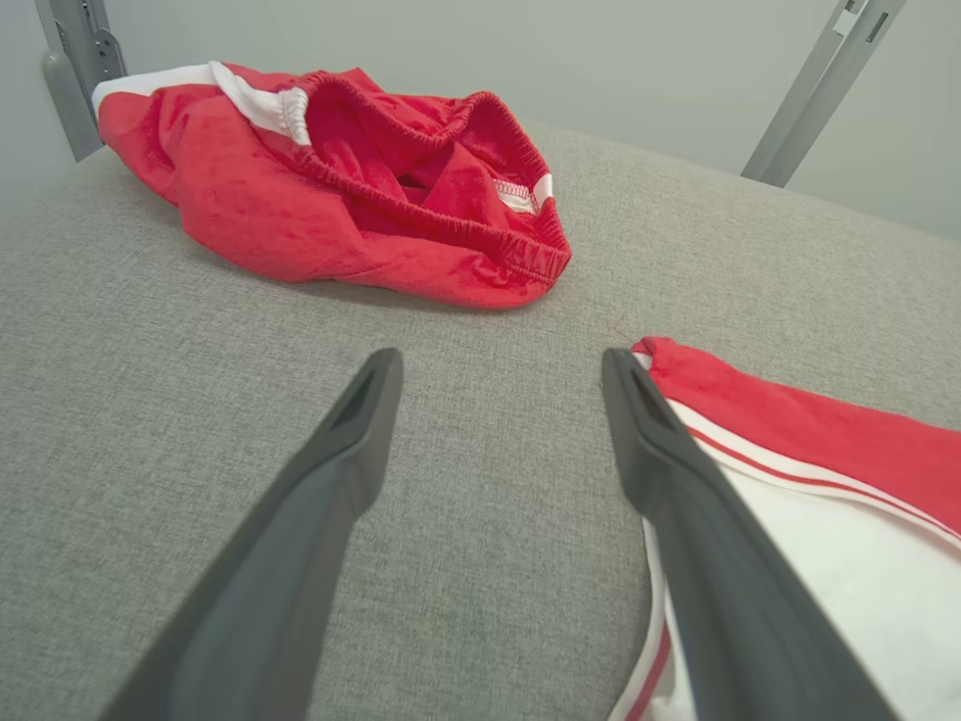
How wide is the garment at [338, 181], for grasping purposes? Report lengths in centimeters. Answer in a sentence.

In reality, the garment at [338, 181] is 9.3 cm wide.

